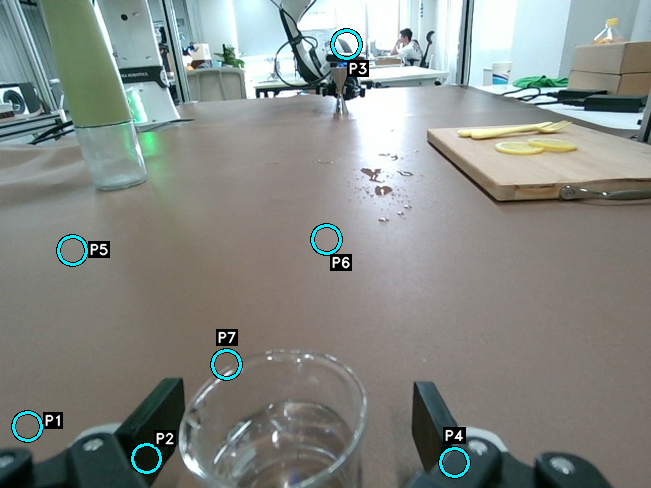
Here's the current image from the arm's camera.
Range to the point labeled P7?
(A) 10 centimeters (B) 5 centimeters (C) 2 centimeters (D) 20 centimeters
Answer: D
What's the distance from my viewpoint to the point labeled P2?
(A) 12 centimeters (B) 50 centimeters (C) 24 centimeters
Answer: A
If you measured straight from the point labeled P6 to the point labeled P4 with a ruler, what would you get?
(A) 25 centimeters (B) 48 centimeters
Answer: A
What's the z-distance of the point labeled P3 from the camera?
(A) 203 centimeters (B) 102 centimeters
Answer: B
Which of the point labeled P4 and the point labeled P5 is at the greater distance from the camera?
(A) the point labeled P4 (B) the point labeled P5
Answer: B
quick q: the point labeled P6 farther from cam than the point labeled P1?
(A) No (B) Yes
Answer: B
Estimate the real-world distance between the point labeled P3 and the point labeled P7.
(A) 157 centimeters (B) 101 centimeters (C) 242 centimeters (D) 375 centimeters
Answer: B
